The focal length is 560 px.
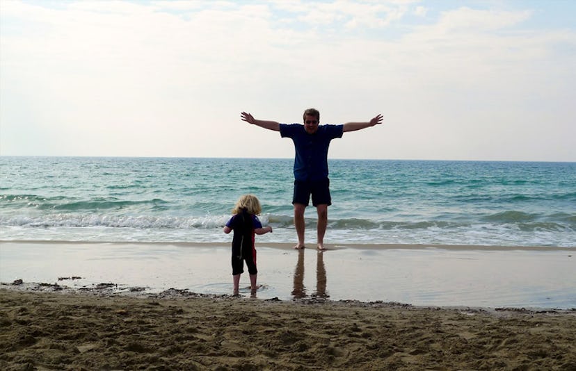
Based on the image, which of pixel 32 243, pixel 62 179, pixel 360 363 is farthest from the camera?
pixel 62 179

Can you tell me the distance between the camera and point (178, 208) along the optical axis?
1788 centimetres

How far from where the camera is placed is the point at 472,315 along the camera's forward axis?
449 cm

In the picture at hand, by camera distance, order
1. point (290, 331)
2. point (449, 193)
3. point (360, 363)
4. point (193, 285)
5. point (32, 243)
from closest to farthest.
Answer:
point (360, 363)
point (290, 331)
point (193, 285)
point (32, 243)
point (449, 193)

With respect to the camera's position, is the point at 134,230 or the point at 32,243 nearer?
the point at 32,243

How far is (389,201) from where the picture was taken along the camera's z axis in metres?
20.8

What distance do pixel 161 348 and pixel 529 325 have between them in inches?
103

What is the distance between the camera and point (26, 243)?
9227mm

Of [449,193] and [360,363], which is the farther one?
[449,193]

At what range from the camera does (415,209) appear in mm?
17797

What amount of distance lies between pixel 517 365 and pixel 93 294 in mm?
3843

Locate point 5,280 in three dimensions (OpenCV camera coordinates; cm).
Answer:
(-313, 105, 623)

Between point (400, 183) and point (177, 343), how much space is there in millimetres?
29417

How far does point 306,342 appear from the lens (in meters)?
3.54

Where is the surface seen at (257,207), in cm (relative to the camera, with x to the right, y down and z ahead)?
(-31, 22, 571)

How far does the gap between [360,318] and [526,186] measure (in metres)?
29.4

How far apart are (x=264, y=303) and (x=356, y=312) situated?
0.86 m

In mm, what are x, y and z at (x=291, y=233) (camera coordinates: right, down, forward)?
(77, 955, 11266)

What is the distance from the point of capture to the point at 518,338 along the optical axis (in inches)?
142

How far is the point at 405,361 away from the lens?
10.6 ft

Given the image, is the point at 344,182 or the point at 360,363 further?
the point at 344,182

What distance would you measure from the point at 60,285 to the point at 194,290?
147cm

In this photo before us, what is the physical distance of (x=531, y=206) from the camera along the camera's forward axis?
64.0 ft
